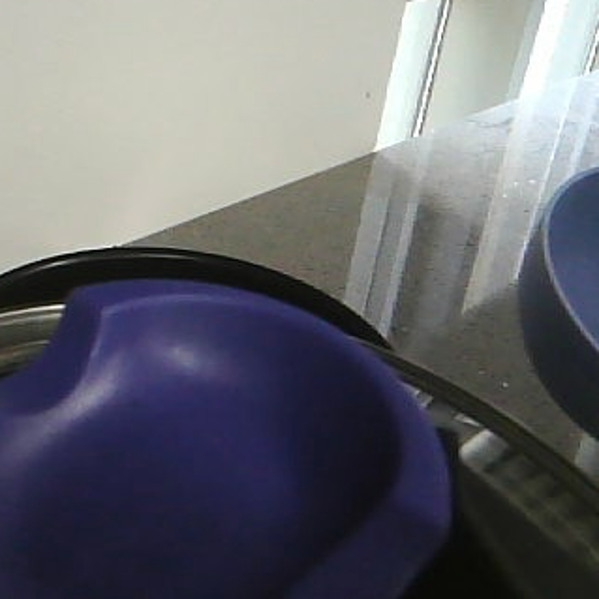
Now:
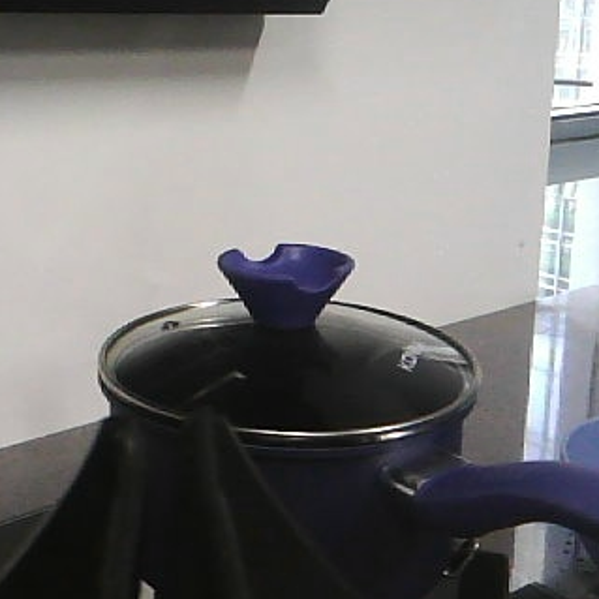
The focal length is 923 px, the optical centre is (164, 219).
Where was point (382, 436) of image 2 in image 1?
hidden
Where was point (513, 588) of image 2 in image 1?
hidden
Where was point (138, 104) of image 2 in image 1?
out of view
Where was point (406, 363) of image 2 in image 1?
hidden
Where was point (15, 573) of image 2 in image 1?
on the gripper
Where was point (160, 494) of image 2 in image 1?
on the gripper
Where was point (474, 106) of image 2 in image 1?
out of view
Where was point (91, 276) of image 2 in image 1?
out of view
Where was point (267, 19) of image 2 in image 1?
out of view
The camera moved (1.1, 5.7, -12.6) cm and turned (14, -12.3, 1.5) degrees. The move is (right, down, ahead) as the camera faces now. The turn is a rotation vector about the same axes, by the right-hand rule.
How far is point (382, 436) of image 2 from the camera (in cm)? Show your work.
Same point in image 1: hidden, so can't triangulate
Estimated depth ≈ 34.1 cm
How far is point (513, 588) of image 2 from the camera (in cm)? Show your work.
Same point in image 1: hidden, so can't triangulate
Estimated depth ≈ 49.0 cm
